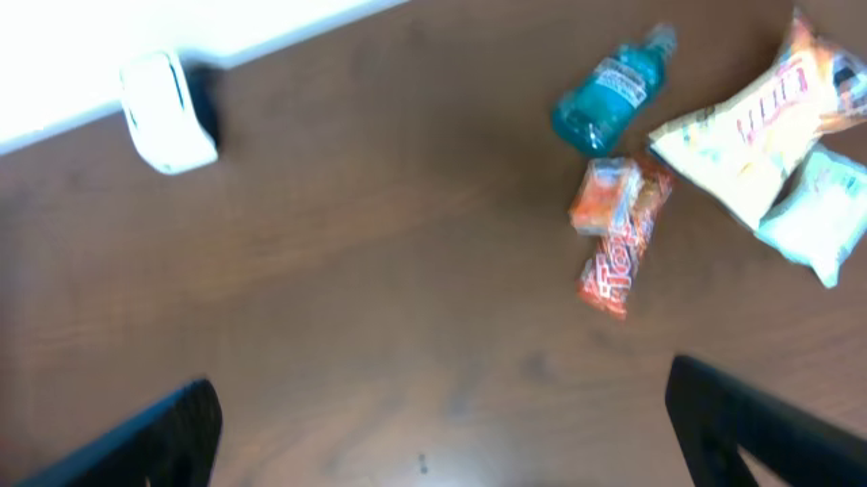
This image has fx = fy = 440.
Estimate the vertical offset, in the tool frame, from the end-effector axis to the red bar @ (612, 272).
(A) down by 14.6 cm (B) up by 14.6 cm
(A)
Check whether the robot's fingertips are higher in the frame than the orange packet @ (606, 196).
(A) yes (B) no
(B)
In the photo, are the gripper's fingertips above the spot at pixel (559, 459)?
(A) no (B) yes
(B)
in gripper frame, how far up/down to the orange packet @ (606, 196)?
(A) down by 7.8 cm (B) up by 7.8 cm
(A)
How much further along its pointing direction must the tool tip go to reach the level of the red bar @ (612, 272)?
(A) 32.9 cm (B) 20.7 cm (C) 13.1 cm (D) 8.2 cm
(A)
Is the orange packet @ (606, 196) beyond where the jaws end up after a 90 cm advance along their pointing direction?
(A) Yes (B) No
(B)
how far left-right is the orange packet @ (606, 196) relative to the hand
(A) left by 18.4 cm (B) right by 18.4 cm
(B)
